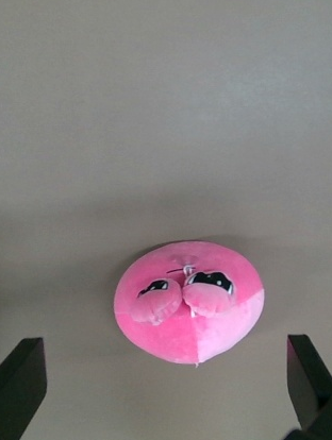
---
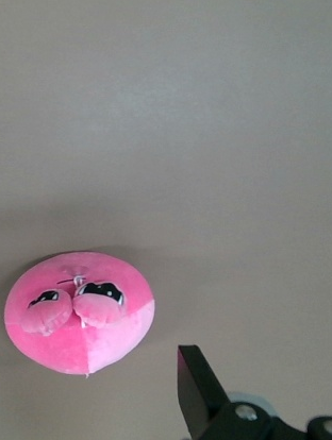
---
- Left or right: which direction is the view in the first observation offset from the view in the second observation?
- Left
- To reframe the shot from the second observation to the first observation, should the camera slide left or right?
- Left
